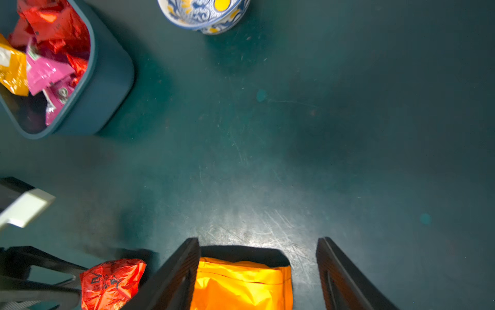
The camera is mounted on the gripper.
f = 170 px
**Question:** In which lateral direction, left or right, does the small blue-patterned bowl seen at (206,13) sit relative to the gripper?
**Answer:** Left

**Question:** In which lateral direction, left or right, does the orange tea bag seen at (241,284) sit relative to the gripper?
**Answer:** Left

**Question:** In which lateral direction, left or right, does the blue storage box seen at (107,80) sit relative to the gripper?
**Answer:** Left

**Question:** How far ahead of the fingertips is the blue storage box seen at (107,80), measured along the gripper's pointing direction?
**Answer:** 7.1 inches

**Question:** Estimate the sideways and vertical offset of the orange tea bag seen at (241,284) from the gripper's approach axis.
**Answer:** Left 0.5 inches, then down 4.6 inches

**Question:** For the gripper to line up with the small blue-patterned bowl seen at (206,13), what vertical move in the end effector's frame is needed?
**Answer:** Up 5.5 inches

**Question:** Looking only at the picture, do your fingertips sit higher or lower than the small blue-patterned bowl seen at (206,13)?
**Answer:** Lower

